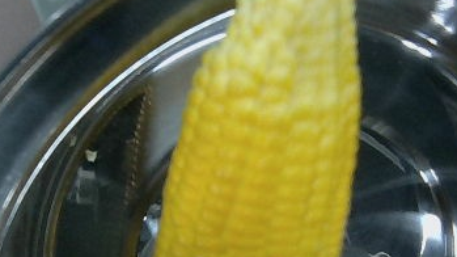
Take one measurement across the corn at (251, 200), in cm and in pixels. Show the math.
Physical size ≈ 4.4 cm
Opposite edges: (165, 185), (346, 217)
Size in pixels = √((346 − 165)² + (217 − 185)²) = 184 px
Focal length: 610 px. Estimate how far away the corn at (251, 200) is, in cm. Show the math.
Depth = focal length × physical size ÷ size in pixels = 610 × 4.4 ÷ 184 = 14.6 cm
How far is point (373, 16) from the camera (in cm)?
19.4
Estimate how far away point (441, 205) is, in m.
0.247
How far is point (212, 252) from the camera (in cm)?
14.4
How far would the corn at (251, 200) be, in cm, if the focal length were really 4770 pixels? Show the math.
Depth = focal length × physical size ÷ size in pixels = 4770 × 4.4 ÷ 184 = 114.1 cm
